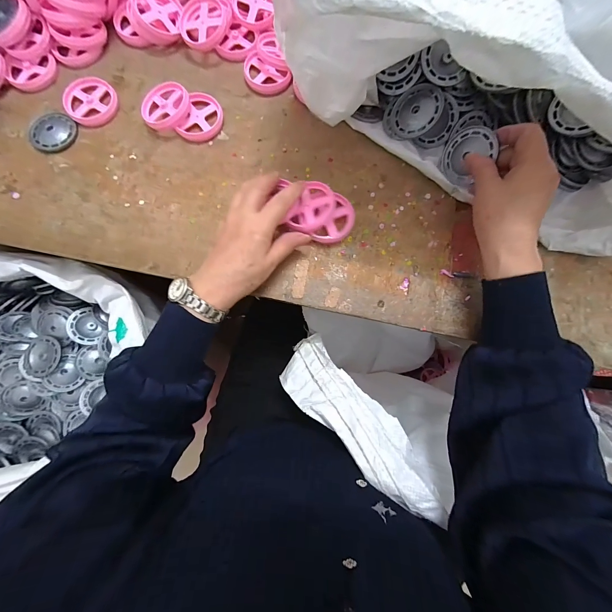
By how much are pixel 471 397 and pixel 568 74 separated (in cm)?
26.5

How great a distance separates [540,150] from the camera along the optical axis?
25.4 centimetres

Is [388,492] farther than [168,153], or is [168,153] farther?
[168,153]

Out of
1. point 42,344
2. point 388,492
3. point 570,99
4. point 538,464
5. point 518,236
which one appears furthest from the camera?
point 42,344

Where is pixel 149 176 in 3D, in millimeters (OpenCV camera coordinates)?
(-201, -165, 357)

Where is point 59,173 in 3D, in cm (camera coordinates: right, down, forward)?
(-31.1, -16.7, 35.3)

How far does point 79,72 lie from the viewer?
0.387m

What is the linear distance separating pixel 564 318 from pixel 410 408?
24.8cm

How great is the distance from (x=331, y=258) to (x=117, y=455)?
0.293m

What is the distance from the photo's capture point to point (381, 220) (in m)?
0.349

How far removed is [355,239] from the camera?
0.345 m

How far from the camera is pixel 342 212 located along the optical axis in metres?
0.339

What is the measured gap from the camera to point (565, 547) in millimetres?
198

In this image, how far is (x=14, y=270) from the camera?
1.209 ft

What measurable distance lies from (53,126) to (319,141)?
345mm

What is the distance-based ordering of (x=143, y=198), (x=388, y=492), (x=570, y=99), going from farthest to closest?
(x=143, y=198) → (x=388, y=492) → (x=570, y=99)

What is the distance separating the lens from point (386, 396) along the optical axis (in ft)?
1.771

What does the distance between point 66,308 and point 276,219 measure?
37.0cm

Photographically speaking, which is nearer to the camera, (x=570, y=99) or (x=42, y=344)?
(x=570, y=99)

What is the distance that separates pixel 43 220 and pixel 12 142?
119mm

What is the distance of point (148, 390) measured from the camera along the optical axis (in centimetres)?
25.7

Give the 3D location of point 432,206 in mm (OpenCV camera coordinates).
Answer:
(160, -126, 354)

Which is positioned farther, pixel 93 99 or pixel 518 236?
pixel 93 99
